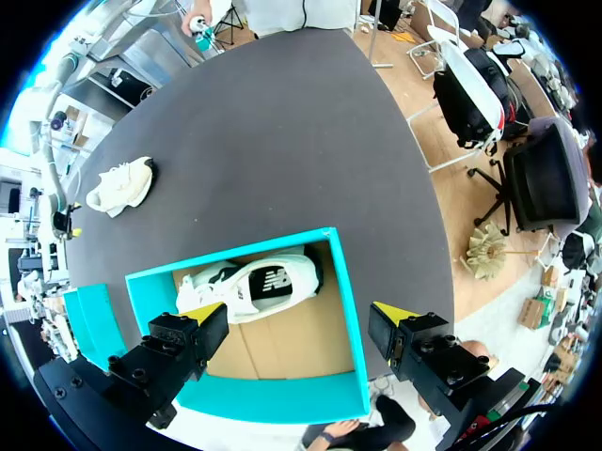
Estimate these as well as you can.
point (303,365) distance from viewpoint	0.338 m
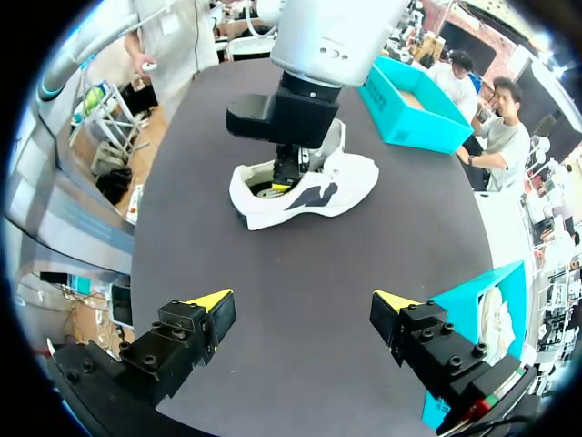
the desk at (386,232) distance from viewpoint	0.370 m
